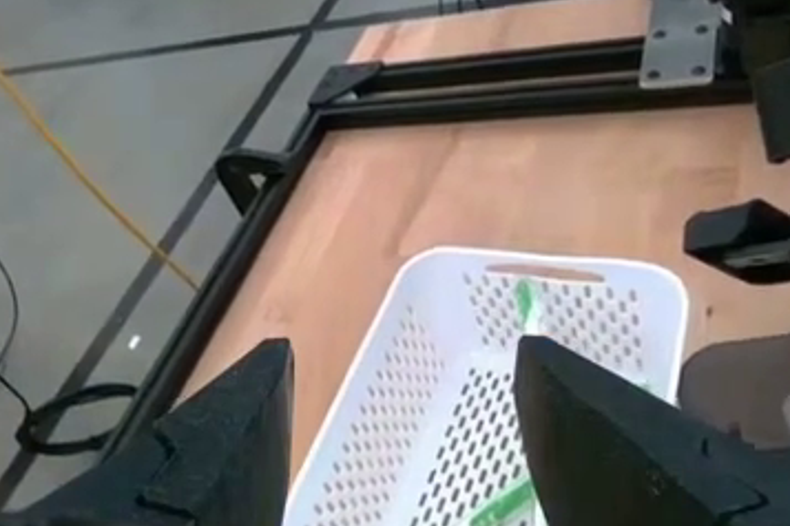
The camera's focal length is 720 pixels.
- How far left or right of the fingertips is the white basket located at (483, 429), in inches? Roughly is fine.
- Right 3 inches
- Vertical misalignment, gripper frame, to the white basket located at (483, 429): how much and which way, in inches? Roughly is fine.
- Down 7 inches
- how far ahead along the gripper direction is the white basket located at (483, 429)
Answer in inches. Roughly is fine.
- 9 inches
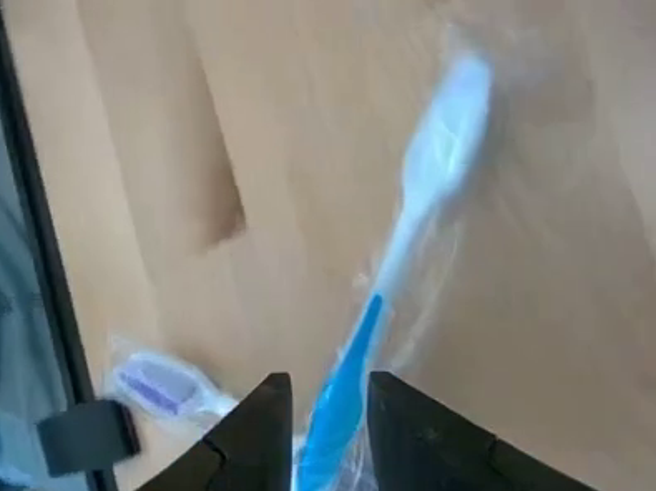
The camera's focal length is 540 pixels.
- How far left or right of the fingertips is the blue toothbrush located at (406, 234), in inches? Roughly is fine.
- Right 1 inch
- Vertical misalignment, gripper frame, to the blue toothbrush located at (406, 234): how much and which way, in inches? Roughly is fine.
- Up 1 inch
